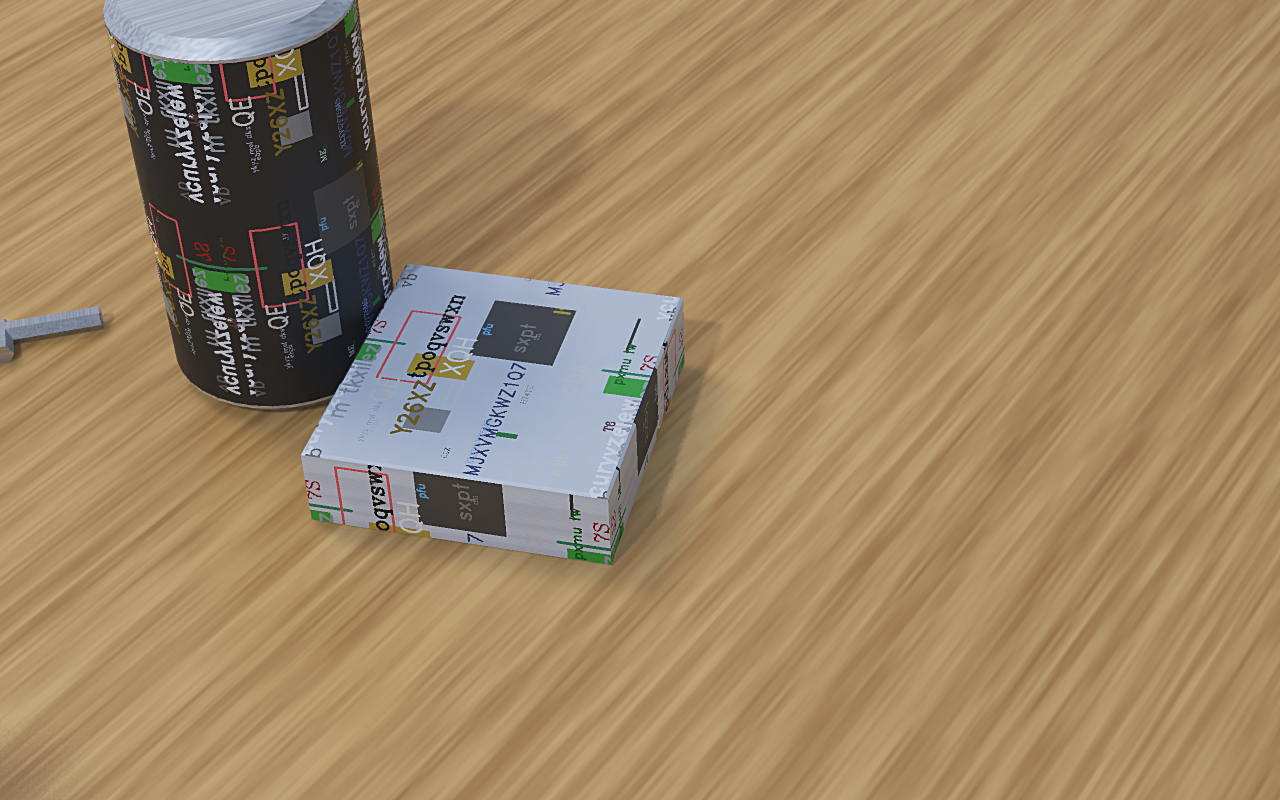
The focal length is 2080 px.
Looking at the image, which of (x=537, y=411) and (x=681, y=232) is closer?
(x=537, y=411)

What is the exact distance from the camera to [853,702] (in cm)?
51.0

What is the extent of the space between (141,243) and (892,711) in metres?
0.302

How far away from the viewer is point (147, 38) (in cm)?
52.8

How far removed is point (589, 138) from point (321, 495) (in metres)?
0.203

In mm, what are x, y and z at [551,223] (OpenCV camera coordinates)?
(-29, -57, 671)

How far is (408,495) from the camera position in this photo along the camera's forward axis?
0.549 m

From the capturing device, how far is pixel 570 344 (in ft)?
1.909

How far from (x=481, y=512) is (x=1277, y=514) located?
21.3 cm

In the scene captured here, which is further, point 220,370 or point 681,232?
point 681,232

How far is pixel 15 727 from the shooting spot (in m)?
0.510

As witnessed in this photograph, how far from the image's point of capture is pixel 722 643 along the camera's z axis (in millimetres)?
526

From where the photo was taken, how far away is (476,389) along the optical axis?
22.34 inches

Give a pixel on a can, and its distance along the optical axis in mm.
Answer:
[256, 188], 548 mm

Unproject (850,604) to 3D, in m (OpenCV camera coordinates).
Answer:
(0.054, 0.053, 0.535)

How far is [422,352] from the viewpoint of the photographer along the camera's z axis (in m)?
0.581

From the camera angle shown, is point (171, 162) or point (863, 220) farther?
point (863, 220)

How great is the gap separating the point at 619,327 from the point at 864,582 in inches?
4.10
